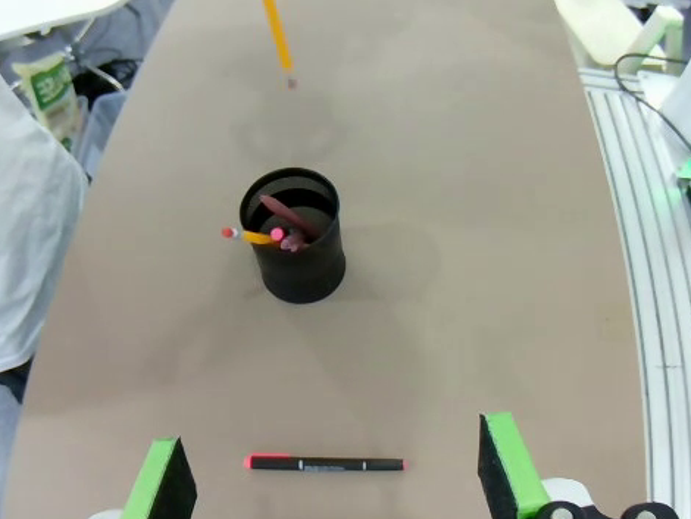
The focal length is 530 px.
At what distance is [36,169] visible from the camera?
0.596 meters

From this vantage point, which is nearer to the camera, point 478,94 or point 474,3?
point 478,94

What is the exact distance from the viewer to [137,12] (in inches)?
90.67

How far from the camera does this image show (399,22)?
2.302 ft

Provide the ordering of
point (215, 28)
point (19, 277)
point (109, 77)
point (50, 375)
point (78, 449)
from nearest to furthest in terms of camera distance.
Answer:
point (78, 449), point (50, 375), point (19, 277), point (215, 28), point (109, 77)

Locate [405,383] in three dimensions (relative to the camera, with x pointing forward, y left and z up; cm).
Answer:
(45.7, -5.3, -10.8)

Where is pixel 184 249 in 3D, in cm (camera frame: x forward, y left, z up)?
(53.7, 16.7, 1.2)

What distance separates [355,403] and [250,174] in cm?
27.9

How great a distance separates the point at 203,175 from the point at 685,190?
0.693 m

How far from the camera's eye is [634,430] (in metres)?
0.420

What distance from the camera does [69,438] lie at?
442 mm

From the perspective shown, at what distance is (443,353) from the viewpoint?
1.536ft

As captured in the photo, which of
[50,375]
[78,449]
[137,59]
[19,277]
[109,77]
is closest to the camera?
[78,449]

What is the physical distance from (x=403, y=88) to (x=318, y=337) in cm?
33.4

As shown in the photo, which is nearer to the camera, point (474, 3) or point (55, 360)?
point (55, 360)

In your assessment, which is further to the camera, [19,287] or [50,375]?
[19,287]

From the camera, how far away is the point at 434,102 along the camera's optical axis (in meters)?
0.622

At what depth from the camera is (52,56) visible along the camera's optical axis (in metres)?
1.552

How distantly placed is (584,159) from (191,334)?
47.0 centimetres

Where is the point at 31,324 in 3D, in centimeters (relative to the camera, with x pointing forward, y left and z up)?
(61.6, 41.3, -8.1)

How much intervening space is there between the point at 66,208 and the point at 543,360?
623 millimetres

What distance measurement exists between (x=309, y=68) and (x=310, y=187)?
0.277m

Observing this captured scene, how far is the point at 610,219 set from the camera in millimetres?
529
